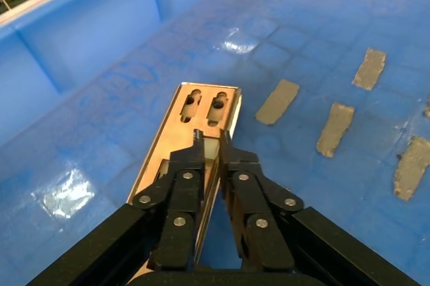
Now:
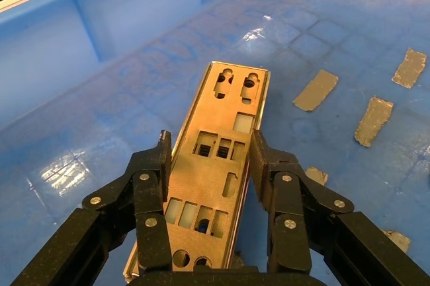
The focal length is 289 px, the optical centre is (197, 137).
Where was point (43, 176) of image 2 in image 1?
[4, 222]
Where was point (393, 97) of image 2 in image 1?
[354, 101]
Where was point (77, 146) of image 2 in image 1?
[38, 186]
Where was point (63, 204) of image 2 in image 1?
[24, 251]
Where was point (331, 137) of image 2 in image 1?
[293, 150]
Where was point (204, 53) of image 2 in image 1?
[165, 73]
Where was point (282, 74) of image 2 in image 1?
[242, 87]
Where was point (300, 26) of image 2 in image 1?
[259, 35]
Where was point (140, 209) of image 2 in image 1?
on the gripper
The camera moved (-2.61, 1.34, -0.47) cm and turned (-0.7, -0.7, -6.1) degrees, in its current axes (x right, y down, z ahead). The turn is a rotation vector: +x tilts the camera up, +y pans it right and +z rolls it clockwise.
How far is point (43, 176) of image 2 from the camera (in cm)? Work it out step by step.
In image 1: (4, 222)
Lens distortion: small
Corrected for the turn = (4, 222) rotated by (0.7, 0.7, 6.1) degrees = (2, 197)
Disparity in x = 2 - 43 = -41 px
Pixels from centre = 2 - 197 = -195 px
Depth = (focal length * move right - pixels from centre * move ahead) / disparity = (289 * (-2.61) - (-195) * (-0.47)) / (-41) = (-754.29 - 91.65) / (-41) = -845.94 / (-41) = 20.6 cm
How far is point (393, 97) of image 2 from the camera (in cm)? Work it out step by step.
In image 1: (354, 101)
Lens distortion: small
Corrected for the turn = (354, 101) rotated by (0.7, 0.7, 6.1) degrees = (362, 114)
Disparity in x = 362 - 393 = -31 px
Pixels from centre = 362 - 197 = 165 px
Depth = (focal length * move right - pixels from centre * move ahead) / disparity = (289 * (-2.61) - 165 * (-0.47)) / (-31) = (-754.29 - (-77.55)) / (-31) = -676.74 / (-31) = 21.8 cm
